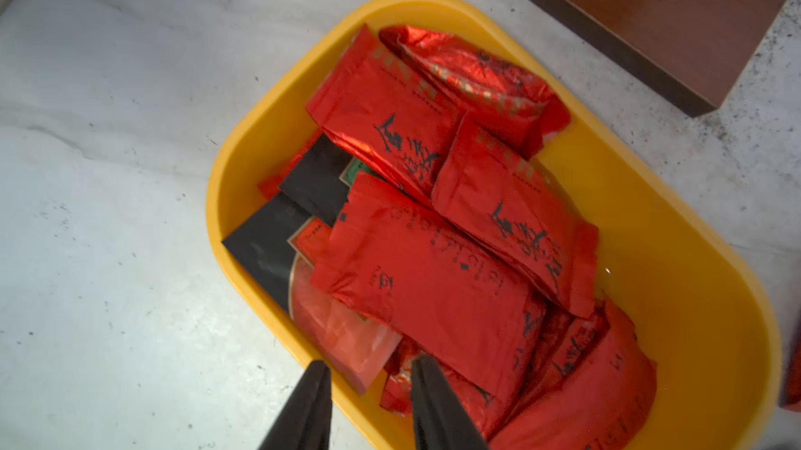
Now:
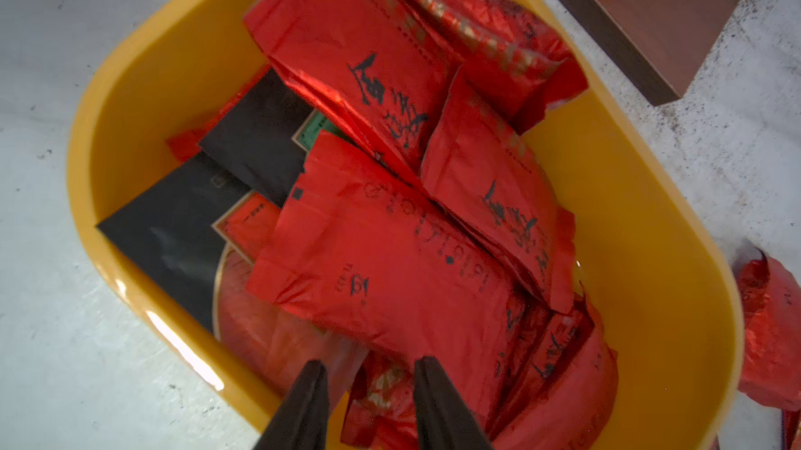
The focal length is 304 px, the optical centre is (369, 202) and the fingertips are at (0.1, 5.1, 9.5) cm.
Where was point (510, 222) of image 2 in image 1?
[518, 235]
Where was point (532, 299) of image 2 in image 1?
[551, 303]
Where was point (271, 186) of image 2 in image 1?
[325, 212]
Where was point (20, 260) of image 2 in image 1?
[167, 269]
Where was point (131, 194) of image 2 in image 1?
[239, 221]
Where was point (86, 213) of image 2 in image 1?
[215, 233]
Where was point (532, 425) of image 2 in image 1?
[549, 414]
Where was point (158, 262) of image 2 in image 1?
[255, 265]
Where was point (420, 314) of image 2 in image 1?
[437, 308]
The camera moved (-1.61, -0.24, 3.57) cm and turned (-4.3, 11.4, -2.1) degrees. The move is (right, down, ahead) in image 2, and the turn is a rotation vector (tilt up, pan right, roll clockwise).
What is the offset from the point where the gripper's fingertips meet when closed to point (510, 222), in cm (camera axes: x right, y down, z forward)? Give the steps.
Match in image 1: (518, 235)
Lens distortion: small
With the camera's turn undone = (518, 235) rotated by (4.3, -11.4, 2.1) degrees = (447, 214)
Shift in x = 447 - 510 = -63 px
Pixels from centre = 447 - 369 = 78 px
Depth = (focal length * move right - pixels from centre * move ahead) / shift = (304 * (-1.61) - 78 * 3.57) / (-63) = (-489.44 - 278.46) / (-63) = -767.9 / (-63) = 12.2 cm
Right of the camera = (x - centre x) * depth / focal length = (510 - 369) * 12.2 / 304 = 5.7 cm
Down from the camera = (y - centre y) * depth / focal length = (222 - 202) * 12.2 / 304 = 0.8 cm
From the fingertips = (right, down, depth) - fingertips = (5.7, 0.8, 12.2) - (0.1, 5.1, 9.5) = (5.6, -4.3, 2.7) cm
Would the fingertips close on that exact spot? no
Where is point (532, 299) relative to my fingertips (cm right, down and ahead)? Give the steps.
Match in image 1: (551, 303)
Lens distortion: small
With the camera's turn undone = (551, 303) rotated by (4.3, -11.4, 2.1) degrees = (471, 275)
Shift in x = 471 - 532 = -61 px
Pixels from centre = 471 - 369 = 102 px
Depth = (focal length * move right - pixels from centre * move ahead) / shift = (304 * (-1.61) - 102 * 3.57) / (-61) = (-489.44 - 364.14) / (-61) = -853.58 / (-61) = 14.0 cm
Right of the camera: about 7.5 cm
Down from the camera: about 4.2 cm
From the fingertips = (right, down, depth) - fingertips = (7.5, 4.2, 14.0) - (0.1, 5.1, 9.5) = (7.4, -0.9, 4.5) cm
Would the fingertips close on that exact spot? no
